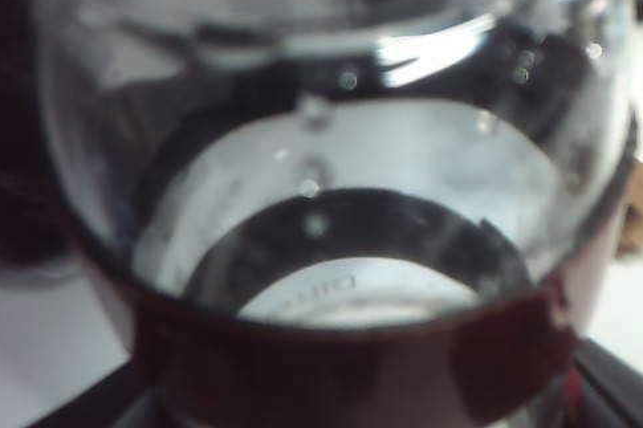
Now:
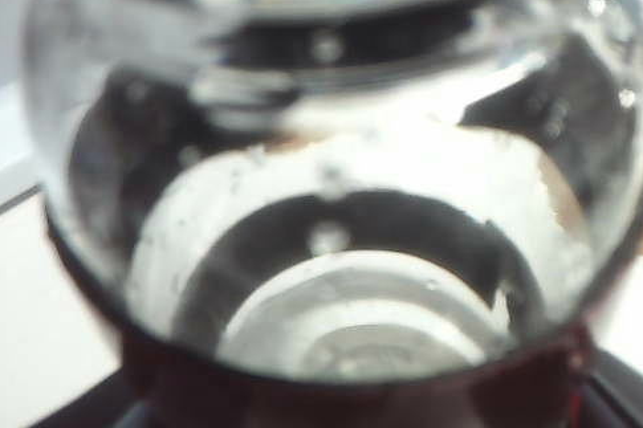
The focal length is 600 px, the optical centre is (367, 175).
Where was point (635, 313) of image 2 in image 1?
out of view
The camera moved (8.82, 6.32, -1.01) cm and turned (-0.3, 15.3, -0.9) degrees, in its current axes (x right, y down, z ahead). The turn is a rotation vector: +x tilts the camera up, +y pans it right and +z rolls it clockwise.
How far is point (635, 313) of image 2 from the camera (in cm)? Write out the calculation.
In image 1: out of view, so can't triangulate
Estimated depth ≈ 20.8 cm
